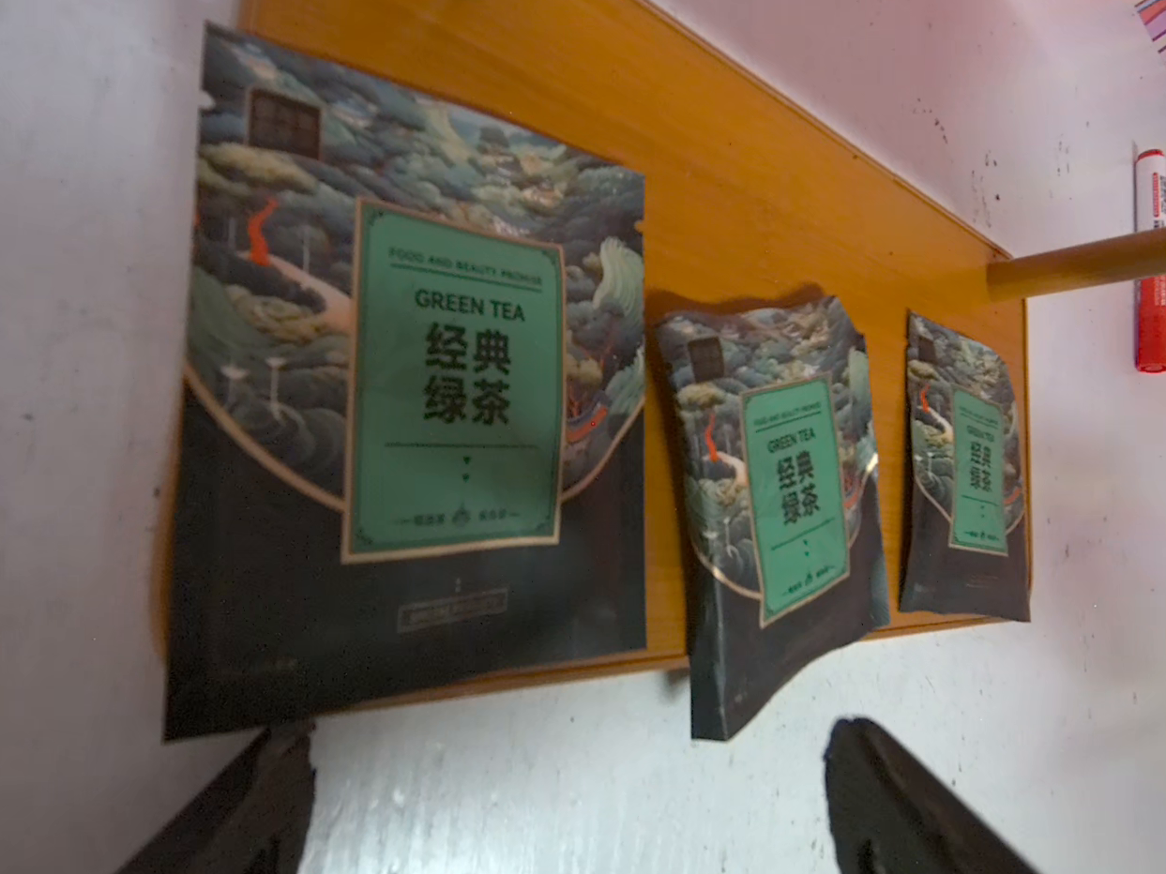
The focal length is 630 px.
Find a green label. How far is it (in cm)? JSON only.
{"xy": [455, 444], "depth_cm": 10.1}
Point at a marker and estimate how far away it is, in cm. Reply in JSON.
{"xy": [1149, 167], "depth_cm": 42.4}
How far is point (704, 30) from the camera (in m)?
0.17
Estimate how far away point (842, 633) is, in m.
0.17
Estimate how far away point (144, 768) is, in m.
0.09
